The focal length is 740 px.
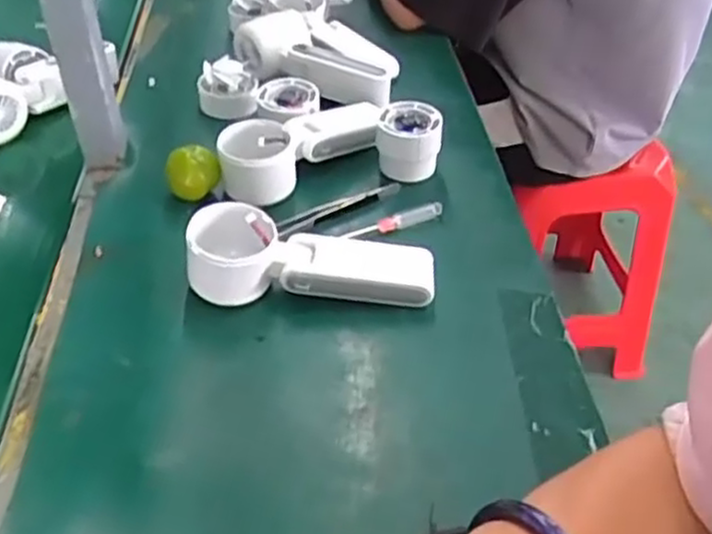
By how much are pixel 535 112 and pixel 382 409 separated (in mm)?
675

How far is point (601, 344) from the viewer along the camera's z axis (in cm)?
132.6

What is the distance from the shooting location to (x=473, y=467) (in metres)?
0.424

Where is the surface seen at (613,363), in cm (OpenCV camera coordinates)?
(48.2, 18.1, 135.9)

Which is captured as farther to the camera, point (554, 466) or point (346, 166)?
point (346, 166)

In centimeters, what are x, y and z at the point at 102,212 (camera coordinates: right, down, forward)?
(-20.1, -4.4, 60.3)

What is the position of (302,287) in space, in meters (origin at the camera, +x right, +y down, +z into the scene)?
(-0.036, 0.014, 0.505)

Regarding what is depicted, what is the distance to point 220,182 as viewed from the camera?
0.601 metres

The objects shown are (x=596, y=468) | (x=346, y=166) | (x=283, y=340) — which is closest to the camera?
(x=596, y=468)

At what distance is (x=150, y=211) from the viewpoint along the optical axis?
0.600 metres

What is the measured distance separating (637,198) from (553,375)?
75.7cm

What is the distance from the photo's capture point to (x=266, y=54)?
2.362 feet

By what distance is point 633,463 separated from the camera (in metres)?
0.359

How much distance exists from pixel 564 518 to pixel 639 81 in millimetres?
788

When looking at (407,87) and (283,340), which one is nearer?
(283,340)

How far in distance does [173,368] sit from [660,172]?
2.965 feet

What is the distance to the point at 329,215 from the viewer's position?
586 mm

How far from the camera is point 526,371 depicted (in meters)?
0.470

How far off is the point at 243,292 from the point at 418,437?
15.6 cm

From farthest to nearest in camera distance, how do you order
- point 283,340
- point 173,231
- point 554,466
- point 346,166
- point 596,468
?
point 346,166 > point 173,231 > point 283,340 > point 554,466 > point 596,468

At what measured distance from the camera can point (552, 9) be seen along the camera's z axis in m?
0.874

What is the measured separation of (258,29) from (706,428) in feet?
1.839
